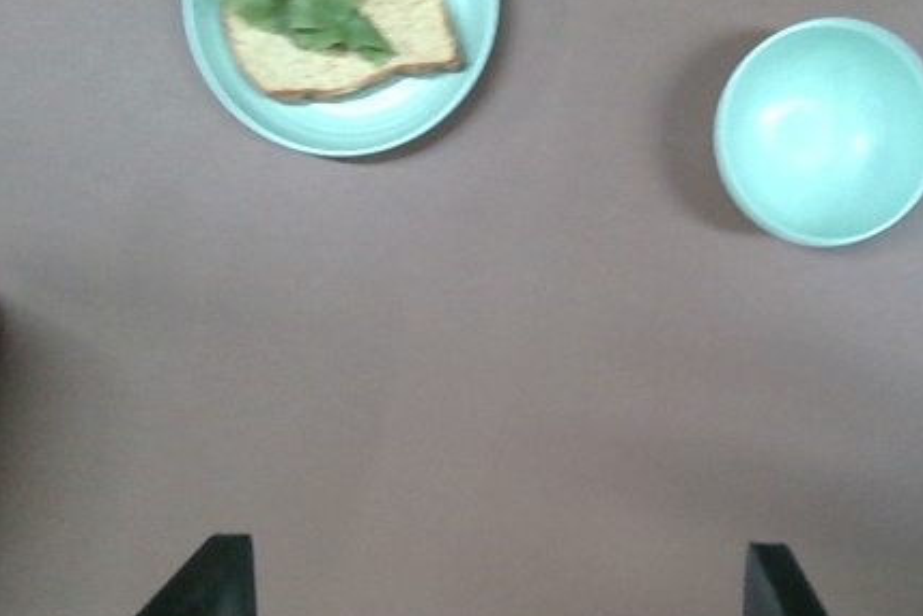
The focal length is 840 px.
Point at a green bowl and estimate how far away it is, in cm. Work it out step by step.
Location: (831, 113)
Edge pixels: (747, 214), (911, 49)
Size in pixels = √((911 - 747)² + (214 - 49)²) = 233 px
Real size ≈ 13.8 cm
Distance = focal length · real size / size in pixels = 840 · 13.8 / 233 = 49.8 cm
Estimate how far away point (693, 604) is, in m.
0.574
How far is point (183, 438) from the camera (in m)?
0.572
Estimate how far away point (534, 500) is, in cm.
57.1
